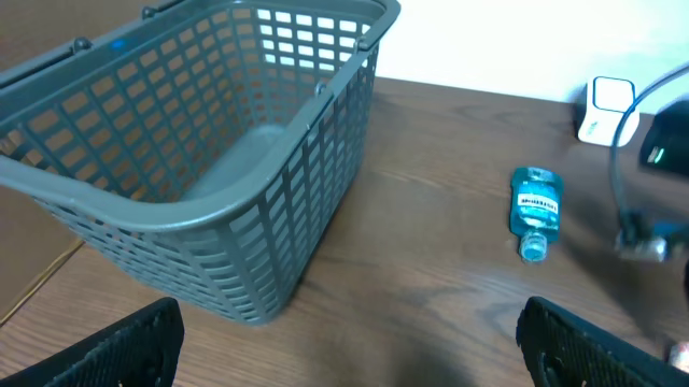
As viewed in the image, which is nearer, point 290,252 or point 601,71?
point 290,252

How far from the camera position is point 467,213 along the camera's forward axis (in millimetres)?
557

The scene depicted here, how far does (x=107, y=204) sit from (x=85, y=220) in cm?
10.0

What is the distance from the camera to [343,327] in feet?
1.427

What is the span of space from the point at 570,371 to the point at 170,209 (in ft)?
0.673

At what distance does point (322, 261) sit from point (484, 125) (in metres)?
0.455

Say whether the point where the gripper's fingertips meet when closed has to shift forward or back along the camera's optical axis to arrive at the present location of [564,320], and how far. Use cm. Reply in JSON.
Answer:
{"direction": "back", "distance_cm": 2.1}

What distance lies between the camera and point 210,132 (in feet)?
1.921

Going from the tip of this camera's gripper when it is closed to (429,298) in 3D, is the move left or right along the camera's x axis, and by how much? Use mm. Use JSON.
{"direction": "right", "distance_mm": 108}

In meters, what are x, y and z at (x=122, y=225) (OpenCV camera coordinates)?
(-0.130, 0.018, 0.200)

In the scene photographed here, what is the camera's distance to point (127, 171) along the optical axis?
0.436 m

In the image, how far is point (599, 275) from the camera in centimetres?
47.4

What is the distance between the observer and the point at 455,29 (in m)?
0.738

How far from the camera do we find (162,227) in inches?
7.81

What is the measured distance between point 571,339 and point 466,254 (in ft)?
1.492

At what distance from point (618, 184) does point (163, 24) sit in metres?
0.738

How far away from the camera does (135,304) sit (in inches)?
18.50

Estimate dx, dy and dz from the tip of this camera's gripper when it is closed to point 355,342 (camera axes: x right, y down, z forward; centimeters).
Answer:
(1.1, 14.6, 32.7)

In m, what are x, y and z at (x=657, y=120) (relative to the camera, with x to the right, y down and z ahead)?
(0.278, -0.065, 0.310)

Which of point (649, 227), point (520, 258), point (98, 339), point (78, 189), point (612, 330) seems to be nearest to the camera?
point (98, 339)

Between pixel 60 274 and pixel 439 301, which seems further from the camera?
pixel 60 274

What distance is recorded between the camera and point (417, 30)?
764 millimetres

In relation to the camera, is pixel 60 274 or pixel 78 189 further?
pixel 60 274

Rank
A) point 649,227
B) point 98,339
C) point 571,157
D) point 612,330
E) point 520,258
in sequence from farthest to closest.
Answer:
point 571,157 → point 520,258 → point 612,330 → point 649,227 → point 98,339

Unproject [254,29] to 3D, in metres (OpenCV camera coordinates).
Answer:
(-0.150, -0.266, 0.564)

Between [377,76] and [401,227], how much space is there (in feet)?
1.554

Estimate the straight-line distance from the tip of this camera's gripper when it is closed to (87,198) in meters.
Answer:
0.200
